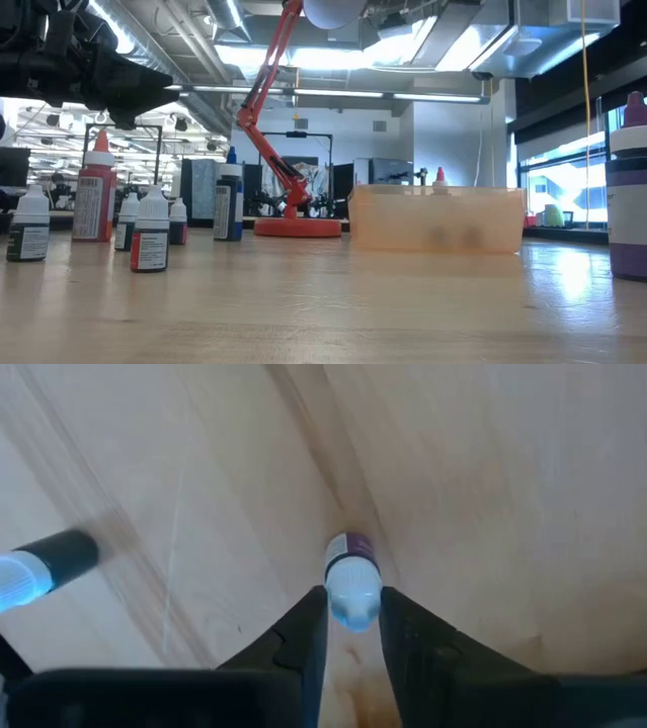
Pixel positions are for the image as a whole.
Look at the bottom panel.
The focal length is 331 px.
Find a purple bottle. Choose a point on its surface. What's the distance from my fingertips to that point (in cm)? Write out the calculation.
Where the fingertips would meet: at (355, 602), depth: about 10.9 cm
Purple bottle: at (352, 574), depth: about 9.7 cm
Ahead = object depth - fingertip depth = 9.7 - 10.9 = -1.2 cm
Right of the fingertips: about -0.2 cm
Down from the fingertips: about -1.0 cm
Straight-line distance = sqrt(ahead^2 + right^2 + down^2) = sqrt((-1.2)^2 + (-0.2)^2 + (-1.0)^2) = 1.6 cm
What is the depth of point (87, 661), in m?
0.157
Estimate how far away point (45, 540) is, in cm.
12.3
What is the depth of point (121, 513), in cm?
13.0
